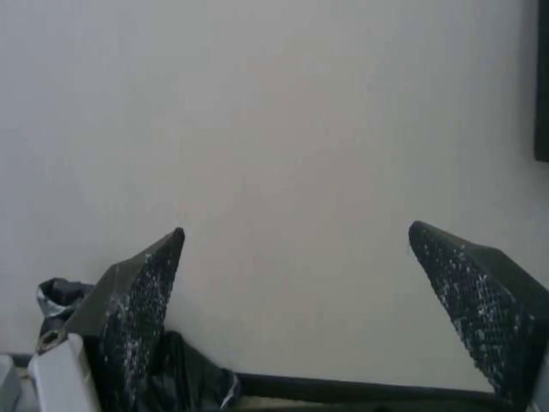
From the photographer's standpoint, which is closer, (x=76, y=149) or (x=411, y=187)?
(x=411, y=187)

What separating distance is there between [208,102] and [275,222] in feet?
0.734

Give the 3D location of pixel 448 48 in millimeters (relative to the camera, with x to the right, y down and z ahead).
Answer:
(257, -177, 405)

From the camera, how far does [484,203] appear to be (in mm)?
463

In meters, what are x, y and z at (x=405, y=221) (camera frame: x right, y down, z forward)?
(0.242, 0.017, 0.510)

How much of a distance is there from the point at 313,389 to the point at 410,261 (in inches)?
14.17

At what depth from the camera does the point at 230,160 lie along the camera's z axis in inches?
22.26

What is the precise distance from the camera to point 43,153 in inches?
28.49

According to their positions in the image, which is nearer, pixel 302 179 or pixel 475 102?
pixel 475 102

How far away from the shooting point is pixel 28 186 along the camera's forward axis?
0.760 metres

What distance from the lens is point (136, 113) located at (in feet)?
1.967

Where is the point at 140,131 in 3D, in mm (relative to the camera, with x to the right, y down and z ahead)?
(-293, -128, 607)

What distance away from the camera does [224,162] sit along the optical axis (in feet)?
1.873

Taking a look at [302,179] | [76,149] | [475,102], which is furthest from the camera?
[76,149]

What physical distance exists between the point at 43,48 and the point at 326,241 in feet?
2.371

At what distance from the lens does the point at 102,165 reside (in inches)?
26.78

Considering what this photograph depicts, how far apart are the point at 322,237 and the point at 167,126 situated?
36.7cm

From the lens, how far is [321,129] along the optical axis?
0.494m

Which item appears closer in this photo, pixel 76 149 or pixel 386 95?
pixel 386 95

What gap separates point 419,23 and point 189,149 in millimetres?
445

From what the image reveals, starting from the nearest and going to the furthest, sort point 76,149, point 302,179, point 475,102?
point 475,102 → point 302,179 → point 76,149

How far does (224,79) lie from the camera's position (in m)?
0.515

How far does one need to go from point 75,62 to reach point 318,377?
797 millimetres
